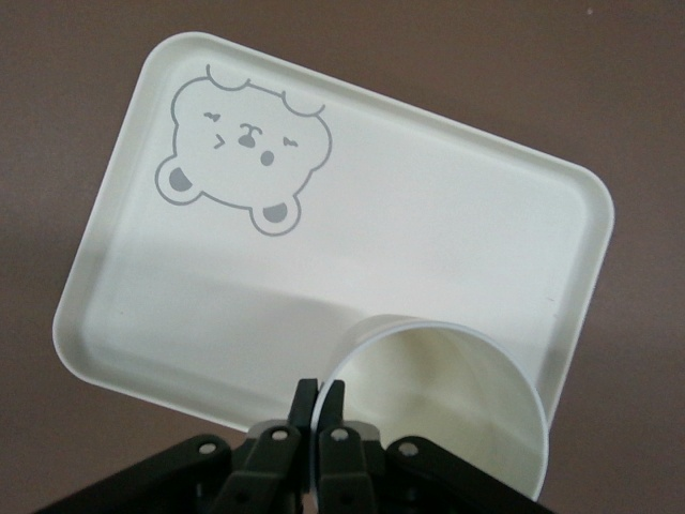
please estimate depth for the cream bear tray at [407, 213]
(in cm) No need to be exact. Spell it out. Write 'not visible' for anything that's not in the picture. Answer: twenty-six centimetres
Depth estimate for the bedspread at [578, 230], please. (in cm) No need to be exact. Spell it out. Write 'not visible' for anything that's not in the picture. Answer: not visible
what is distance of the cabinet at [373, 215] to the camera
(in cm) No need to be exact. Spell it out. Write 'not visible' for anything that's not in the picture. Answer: not visible
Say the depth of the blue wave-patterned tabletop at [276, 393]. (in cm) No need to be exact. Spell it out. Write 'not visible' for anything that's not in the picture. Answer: not visible
